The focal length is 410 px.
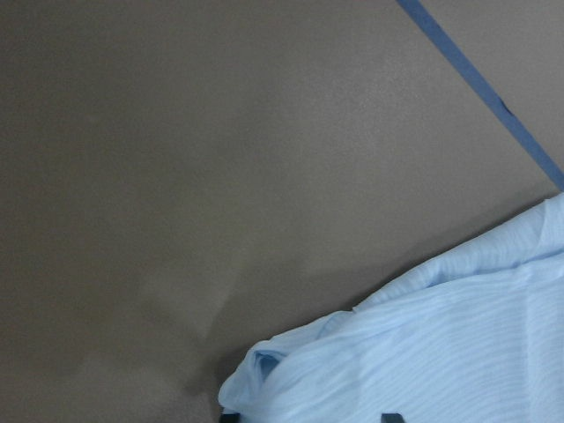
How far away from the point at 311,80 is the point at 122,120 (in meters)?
0.083

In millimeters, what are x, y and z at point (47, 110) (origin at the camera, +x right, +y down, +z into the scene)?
(-82, -36, 143)

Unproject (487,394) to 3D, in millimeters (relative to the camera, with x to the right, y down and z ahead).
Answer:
(119, 105, 237)

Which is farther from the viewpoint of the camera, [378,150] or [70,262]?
[378,150]

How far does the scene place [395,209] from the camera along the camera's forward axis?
205 mm

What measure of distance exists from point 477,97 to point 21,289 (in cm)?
23.1

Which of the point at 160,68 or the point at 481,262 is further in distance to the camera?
the point at 481,262

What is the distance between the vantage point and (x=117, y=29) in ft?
0.493

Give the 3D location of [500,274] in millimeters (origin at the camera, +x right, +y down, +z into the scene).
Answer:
(123, 34, 232)

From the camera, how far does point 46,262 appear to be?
0.145 meters

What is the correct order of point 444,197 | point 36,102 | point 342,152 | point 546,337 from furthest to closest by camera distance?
point 546,337, point 444,197, point 342,152, point 36,102

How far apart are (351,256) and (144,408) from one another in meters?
0.109

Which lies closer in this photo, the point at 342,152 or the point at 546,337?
the point at 342,152

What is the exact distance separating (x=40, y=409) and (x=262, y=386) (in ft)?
0.265

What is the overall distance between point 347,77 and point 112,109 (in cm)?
10.4

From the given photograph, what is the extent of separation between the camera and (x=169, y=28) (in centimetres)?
15.8

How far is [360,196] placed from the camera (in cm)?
19.6

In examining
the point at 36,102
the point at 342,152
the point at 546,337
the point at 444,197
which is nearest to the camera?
the point at 36,102

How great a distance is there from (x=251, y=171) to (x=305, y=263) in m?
0.048

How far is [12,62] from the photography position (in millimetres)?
138

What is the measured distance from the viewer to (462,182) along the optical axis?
222 mm

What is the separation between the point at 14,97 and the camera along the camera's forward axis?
139 mm

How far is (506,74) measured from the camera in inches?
9.05
